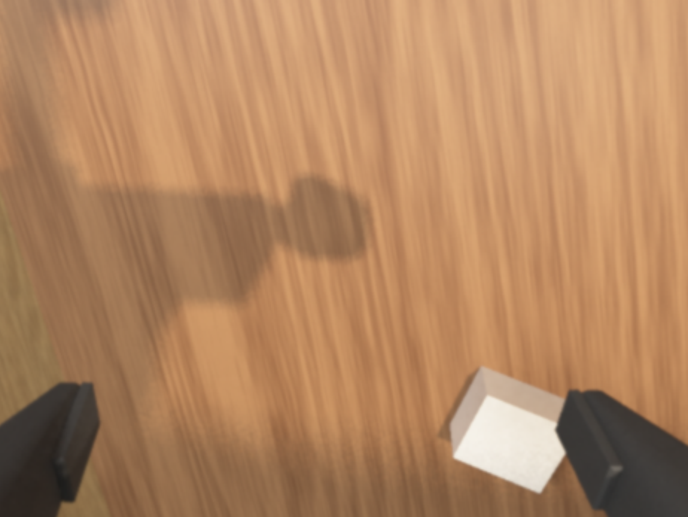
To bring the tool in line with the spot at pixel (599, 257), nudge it right.
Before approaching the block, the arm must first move 4.6 inches to the right and 7.3 inches down.
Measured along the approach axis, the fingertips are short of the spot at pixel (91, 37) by 10.6 inches.
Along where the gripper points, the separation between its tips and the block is 5.9 inches.
